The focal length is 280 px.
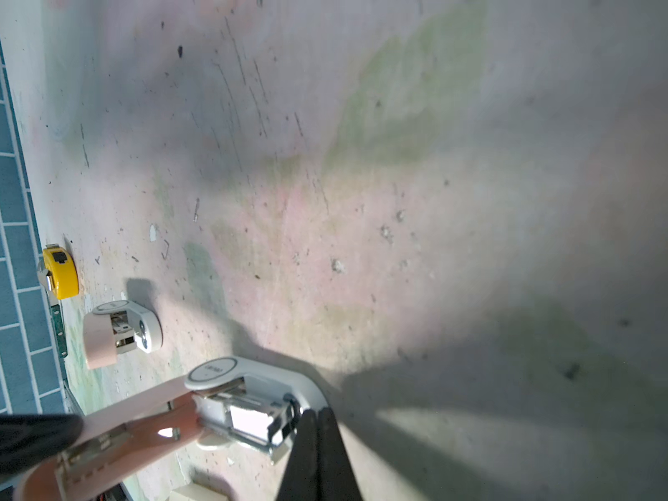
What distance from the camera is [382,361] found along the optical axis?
0.085m

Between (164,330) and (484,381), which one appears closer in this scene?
(484,381)

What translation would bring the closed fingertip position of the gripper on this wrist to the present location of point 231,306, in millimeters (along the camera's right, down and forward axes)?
(-41, -29, 38)

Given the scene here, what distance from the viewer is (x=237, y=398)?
0.337 ft

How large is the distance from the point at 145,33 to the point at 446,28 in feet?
0.528

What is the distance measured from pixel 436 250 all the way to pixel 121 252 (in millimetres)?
248

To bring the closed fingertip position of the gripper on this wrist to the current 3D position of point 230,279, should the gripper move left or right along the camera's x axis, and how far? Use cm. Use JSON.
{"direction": "left", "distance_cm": 4.0}

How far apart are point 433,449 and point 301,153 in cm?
9.1

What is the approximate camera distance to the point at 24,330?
53.1 centimetres

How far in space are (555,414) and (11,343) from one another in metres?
0.845

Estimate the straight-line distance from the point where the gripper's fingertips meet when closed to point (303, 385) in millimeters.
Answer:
12

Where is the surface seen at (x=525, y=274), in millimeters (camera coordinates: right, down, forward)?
(40, 5, 62)

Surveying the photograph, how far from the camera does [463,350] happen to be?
7.1cm

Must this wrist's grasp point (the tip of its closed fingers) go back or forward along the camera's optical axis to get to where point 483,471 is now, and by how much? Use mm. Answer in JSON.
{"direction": "back", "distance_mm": 20}

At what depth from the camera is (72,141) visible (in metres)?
0.264

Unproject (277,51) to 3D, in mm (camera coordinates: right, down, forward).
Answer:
(-19, -61, 95)

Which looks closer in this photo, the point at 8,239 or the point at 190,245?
the point at 190,245

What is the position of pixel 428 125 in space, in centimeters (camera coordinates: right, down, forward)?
(2.2, -2.8, 7.0)

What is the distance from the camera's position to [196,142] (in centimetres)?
13.2

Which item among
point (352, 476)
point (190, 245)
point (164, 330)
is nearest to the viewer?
point (352, 476)

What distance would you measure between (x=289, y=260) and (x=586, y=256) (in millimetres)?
79

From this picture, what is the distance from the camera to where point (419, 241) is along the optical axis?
7.4cm

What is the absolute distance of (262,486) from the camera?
0.134 metres

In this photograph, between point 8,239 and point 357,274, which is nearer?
point 357,274

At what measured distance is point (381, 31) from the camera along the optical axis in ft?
0.243

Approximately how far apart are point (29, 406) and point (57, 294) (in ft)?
1.462

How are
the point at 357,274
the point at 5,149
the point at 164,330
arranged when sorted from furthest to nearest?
the point at 5,149 > the point at 164,330 > the point at 357,274
